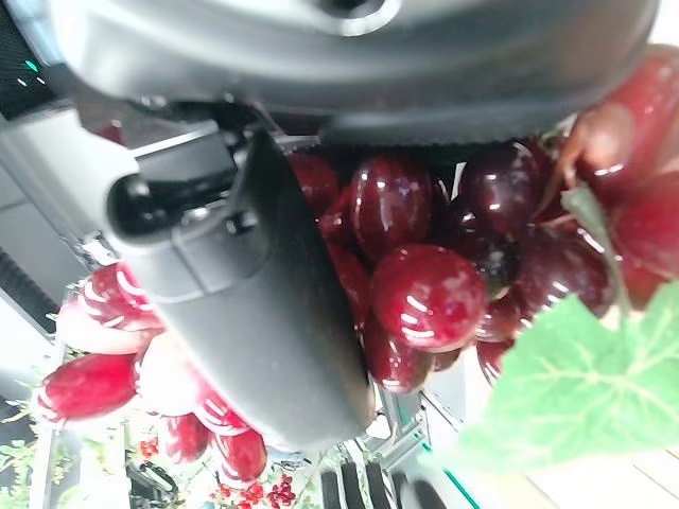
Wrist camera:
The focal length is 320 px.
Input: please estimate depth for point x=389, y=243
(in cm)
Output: 8.5 cm
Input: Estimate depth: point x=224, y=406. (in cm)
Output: 9.2 cm
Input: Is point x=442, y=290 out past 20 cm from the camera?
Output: no
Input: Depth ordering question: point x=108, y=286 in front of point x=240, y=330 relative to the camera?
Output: no
